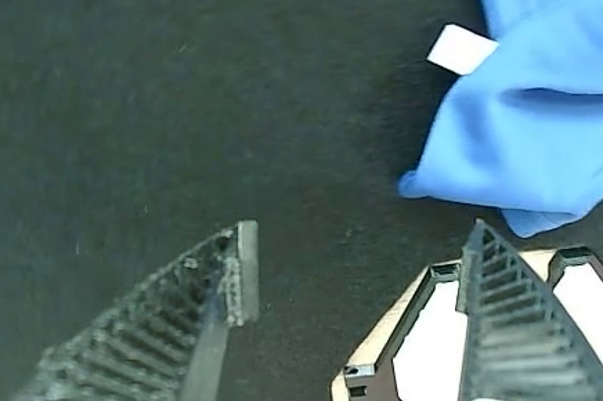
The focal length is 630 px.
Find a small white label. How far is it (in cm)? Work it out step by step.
Location: (450, 47)
Edges: (435, 40), (482, 61)
Apparent span = sqrt((482 - 435)^2 + (61 - 40)^2) = 51 px
Physical span ≈ 1.9 cm
Distance from the camera = focal length * physical span / apparent span = 630 * 1.9 / 51 = 23.5 cm
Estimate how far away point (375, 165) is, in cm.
25.5
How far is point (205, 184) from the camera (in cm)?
25.9
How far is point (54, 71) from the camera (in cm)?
24.3
